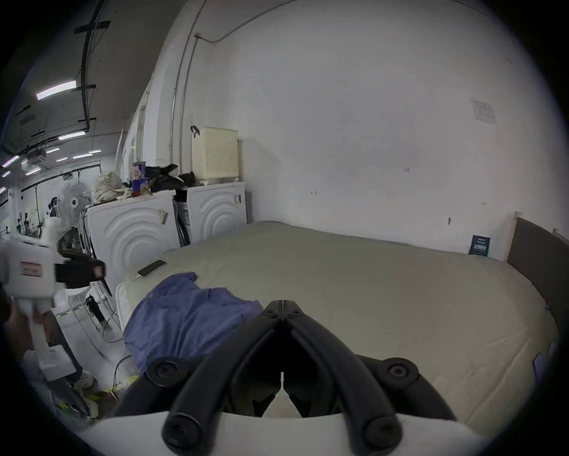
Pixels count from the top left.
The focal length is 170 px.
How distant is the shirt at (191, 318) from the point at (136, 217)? ~72.1 centimeters
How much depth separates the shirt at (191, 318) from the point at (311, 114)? Depth difference is 69.7 centimeters.
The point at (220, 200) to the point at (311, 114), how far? Looks like 94.9 centimeters.
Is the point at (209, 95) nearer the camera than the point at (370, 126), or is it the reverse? The point at (370, 126) is closest.
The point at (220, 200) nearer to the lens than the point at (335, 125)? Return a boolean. false
